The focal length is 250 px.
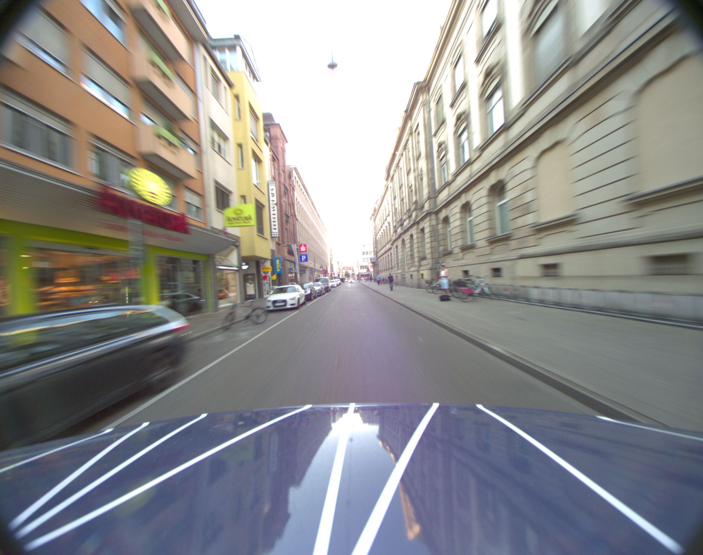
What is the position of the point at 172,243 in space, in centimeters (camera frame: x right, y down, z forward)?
(-633, -129, 865)

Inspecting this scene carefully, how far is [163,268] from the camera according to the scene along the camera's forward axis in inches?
411

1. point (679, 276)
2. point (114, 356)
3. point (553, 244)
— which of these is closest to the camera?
point (114, 356)

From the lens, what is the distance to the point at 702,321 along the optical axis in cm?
511

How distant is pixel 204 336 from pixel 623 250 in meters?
12.5

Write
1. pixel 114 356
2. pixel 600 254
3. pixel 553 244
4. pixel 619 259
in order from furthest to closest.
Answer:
pixel 553 244 > pixel 600 254 > pixel 619 259 > pixel 114 356

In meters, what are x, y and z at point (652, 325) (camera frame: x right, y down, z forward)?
(6.99, 1.04, 5.75)

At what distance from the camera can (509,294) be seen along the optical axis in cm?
1082

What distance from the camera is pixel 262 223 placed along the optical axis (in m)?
20.3

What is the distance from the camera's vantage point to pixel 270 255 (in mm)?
20948

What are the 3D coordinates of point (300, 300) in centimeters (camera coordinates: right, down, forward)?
(-314, 124, 1483)

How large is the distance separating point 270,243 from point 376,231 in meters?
49.2

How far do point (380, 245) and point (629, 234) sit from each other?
54912mm

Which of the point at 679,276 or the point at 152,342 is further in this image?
the point at 679,276

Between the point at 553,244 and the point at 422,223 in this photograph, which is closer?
the point at 553,244

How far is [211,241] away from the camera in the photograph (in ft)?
38.4

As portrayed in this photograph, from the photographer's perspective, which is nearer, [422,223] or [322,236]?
[422,223]

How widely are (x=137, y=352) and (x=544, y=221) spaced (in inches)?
496

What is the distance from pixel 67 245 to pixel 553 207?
15.7m

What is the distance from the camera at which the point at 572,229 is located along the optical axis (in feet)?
27.3

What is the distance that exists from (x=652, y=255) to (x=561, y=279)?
285 cm

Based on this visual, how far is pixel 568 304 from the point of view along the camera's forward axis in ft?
27.3

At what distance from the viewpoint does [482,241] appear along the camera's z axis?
14.0 meters
